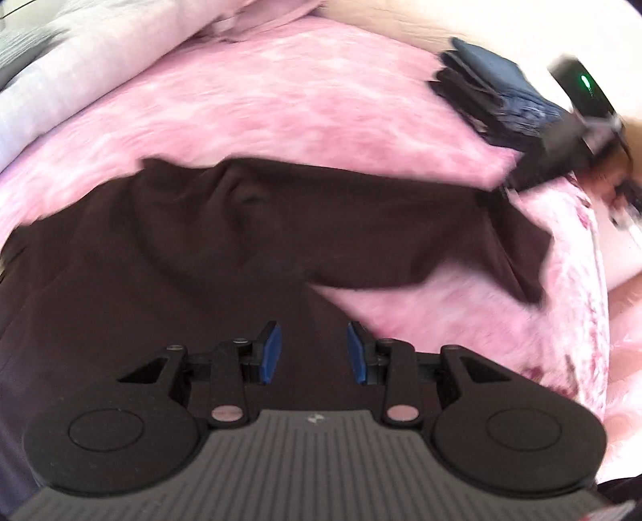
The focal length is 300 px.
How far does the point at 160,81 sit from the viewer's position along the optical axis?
388 millimetres

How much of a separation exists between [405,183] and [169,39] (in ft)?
1.616

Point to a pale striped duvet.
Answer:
(60,60)

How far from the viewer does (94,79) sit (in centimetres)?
31.0

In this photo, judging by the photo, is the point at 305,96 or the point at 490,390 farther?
the point at 305,96

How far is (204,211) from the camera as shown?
0.822ft

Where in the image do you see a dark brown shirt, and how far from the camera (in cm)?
(181, 261), 22.7 cm

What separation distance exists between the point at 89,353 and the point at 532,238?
426mm

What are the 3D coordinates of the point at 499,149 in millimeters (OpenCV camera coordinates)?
(266, -177, 368)

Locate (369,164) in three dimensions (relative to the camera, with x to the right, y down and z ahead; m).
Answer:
(0.054, -0.112, 0.314)

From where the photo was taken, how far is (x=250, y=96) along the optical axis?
1.251 feet

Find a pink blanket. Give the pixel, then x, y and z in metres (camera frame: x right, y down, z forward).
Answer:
[281, 100], at (-0.053, -0.236, 0.380)

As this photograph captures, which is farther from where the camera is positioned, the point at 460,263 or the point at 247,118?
the point at 247,118

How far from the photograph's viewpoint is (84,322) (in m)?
0.186

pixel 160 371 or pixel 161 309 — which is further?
pixel 161 309

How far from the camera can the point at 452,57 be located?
0.370 metres

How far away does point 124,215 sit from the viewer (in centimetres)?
23.8

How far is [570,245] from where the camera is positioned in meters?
0.284

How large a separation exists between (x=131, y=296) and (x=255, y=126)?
25.1 cm

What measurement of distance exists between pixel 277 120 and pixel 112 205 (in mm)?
224
